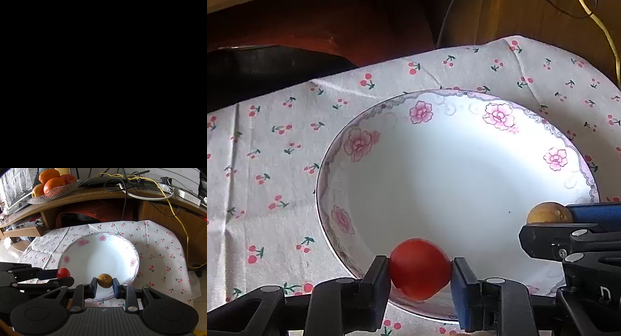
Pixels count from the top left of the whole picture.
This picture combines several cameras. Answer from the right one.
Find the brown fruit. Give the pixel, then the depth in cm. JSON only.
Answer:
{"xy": [548, 214], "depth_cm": 17.5}

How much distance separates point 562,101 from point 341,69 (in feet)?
0.79

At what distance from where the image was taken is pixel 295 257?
208 mm

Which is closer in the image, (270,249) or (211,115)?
(270,249)

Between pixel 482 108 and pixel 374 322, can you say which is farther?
pixel 482 108

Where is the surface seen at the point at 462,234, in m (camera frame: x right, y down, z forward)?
(0.031, 0.043, 0.217)

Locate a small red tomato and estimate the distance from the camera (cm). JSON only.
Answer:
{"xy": [419, 274], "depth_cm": 13.8}

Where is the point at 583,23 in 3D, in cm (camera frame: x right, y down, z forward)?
(19.8, -17.5, 34.7)

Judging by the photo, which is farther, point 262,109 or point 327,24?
point 327,24

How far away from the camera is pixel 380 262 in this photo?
0.14m

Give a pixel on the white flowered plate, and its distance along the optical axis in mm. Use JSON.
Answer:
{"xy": [555, 158], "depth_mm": 241}

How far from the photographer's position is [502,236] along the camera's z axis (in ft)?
0.71

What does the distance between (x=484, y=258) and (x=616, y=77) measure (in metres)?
0.37

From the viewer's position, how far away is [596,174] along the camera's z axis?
26.2 cm

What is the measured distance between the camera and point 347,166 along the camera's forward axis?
229 millimetres

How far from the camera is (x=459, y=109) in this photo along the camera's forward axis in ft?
0.90

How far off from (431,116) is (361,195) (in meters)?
0.09

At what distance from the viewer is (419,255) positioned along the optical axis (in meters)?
0.14

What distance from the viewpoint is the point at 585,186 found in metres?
0.21

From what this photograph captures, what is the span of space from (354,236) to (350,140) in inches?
2.78
